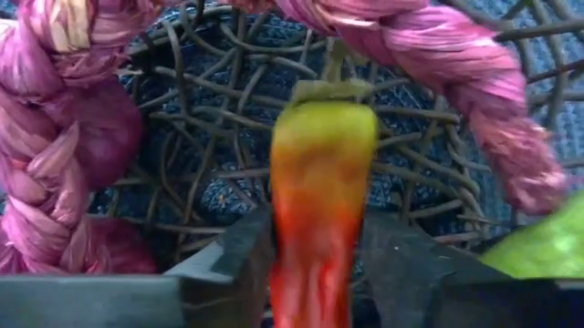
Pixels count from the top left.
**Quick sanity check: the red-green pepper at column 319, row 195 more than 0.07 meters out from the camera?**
yes

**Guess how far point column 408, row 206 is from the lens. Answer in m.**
Depth: 0.142 meters.

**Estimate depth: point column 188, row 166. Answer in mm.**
It's about 150 millimeters away.

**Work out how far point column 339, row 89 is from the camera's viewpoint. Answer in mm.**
I'd say 96 millimeters.

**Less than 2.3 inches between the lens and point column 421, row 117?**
no

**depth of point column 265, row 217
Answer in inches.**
The depth is 3.6 inches.

